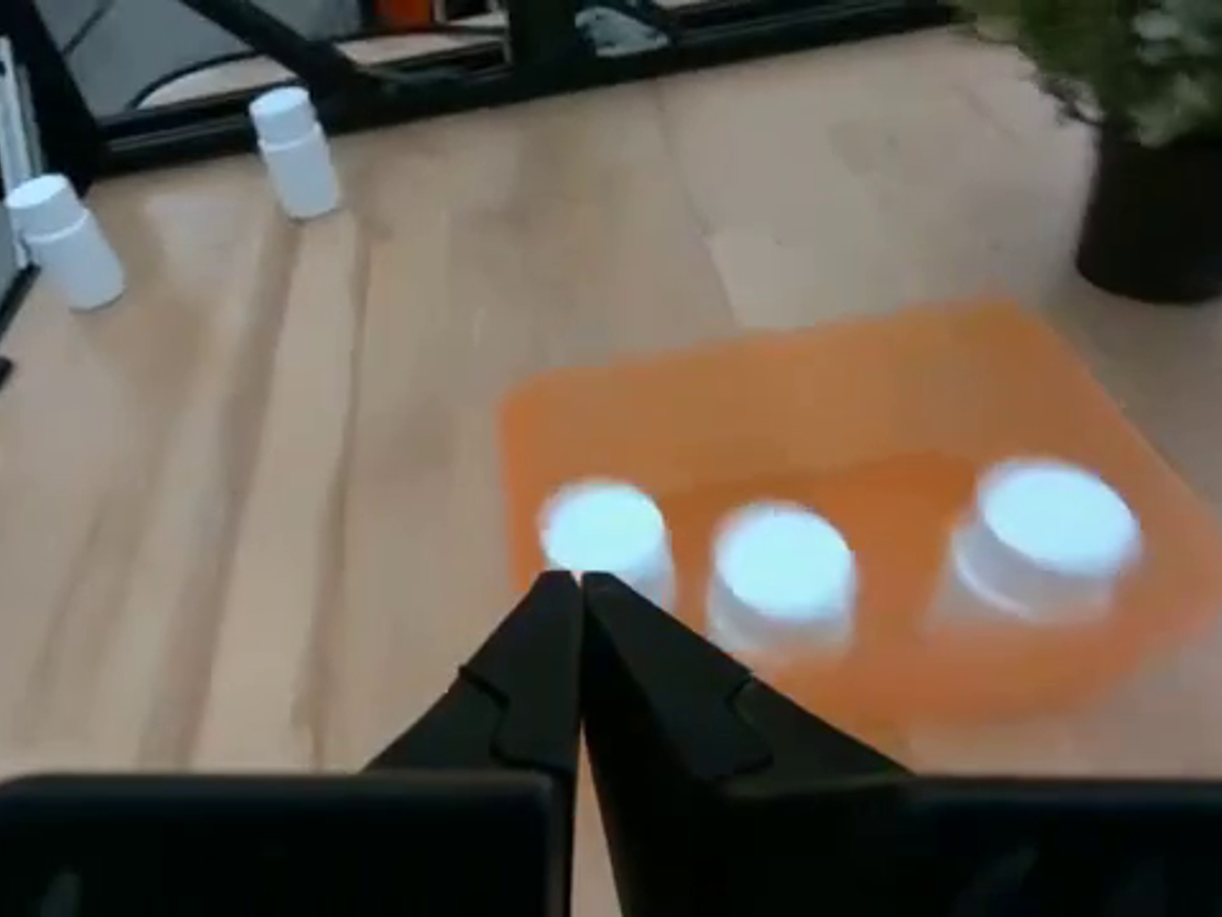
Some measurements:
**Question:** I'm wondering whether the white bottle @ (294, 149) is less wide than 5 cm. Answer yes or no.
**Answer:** yes

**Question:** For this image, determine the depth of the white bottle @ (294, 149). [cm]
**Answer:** 50.0 cm

